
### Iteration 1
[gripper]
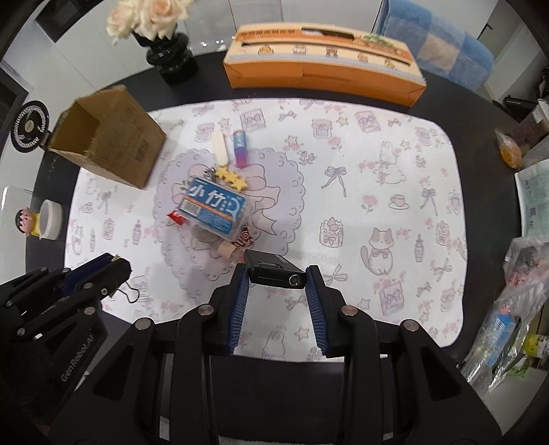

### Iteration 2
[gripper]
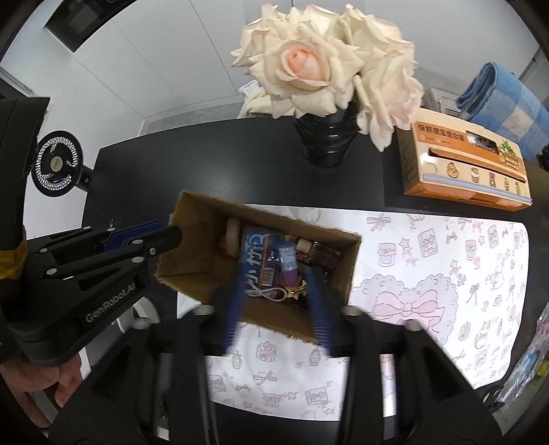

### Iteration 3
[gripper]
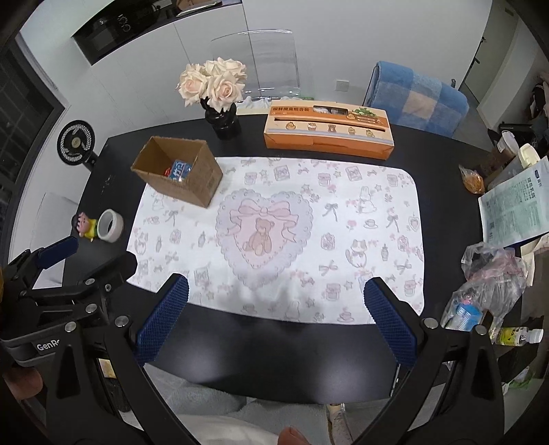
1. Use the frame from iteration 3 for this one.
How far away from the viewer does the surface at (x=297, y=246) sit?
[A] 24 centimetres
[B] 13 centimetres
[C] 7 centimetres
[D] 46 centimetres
D
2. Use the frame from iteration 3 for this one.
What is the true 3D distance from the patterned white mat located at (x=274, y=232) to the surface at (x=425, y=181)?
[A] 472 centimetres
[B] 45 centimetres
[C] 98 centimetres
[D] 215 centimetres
B
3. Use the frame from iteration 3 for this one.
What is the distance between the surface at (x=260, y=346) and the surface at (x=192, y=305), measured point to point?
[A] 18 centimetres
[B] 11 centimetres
A
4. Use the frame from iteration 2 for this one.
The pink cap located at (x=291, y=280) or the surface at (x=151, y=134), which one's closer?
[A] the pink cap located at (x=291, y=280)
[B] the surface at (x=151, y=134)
A
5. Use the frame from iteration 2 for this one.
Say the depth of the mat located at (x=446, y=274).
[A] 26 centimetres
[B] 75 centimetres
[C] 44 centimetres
A
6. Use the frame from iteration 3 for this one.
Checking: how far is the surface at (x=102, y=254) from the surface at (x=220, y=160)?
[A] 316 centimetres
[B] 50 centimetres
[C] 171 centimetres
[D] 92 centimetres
B
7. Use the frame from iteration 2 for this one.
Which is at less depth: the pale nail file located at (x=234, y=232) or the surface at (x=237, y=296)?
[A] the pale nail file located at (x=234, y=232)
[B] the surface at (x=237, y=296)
B
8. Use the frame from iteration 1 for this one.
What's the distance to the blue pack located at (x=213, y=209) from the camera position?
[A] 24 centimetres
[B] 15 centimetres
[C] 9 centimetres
A
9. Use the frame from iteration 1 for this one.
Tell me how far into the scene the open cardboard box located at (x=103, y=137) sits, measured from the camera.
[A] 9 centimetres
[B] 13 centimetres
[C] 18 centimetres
C
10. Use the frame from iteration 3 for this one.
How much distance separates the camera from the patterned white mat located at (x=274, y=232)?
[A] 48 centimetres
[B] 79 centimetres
A
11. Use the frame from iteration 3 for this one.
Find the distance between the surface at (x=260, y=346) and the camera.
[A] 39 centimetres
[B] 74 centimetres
A
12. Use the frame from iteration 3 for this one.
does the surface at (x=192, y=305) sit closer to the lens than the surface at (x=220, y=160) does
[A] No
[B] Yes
B
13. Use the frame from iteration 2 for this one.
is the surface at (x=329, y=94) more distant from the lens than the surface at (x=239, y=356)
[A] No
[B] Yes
A
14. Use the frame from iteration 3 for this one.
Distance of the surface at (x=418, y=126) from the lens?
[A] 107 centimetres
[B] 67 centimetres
B
